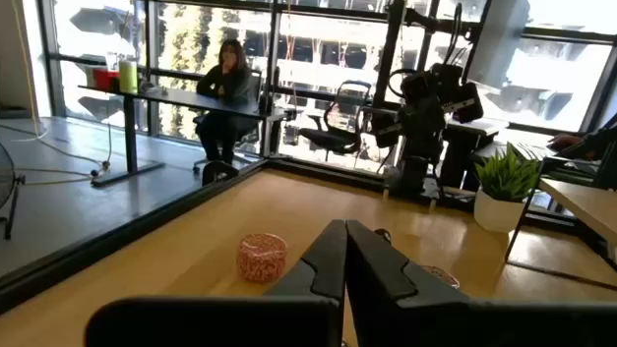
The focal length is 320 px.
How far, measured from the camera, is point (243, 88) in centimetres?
263.1

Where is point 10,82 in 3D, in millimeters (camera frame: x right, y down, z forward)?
(-3766, -1156, 4061)

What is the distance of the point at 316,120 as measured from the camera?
3.391m

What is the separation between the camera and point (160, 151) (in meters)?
3.752

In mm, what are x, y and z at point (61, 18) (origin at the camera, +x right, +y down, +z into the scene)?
(-3158, -1988, 4108)

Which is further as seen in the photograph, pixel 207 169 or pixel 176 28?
pixel 176 28

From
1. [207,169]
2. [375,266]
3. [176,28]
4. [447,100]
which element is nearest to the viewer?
[375,266]

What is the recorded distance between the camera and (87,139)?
3715mm

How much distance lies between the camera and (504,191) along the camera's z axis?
1.951 ft

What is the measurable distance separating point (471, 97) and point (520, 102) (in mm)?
2977

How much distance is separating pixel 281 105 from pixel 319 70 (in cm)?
95.0

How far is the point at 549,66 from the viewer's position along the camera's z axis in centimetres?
277.4

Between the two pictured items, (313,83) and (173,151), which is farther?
(173,151)

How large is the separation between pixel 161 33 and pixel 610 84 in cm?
460.5

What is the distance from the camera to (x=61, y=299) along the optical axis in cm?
31.9

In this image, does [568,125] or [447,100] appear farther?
[568,125]

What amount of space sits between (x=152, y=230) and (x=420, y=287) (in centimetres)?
48.0

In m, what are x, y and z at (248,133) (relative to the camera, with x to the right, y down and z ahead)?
(-0.540, -0.363, 2.889)

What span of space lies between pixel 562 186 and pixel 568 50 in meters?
3.149

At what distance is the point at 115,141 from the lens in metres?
3.738

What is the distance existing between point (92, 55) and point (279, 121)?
3312 mm

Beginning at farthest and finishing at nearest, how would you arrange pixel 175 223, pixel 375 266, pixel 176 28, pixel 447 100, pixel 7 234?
1. pixel 176 28
2. pixel 7 234
3. pixel 447 100
4. pixel 175 223
5. pixel 375 266

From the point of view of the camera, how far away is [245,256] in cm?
38.1
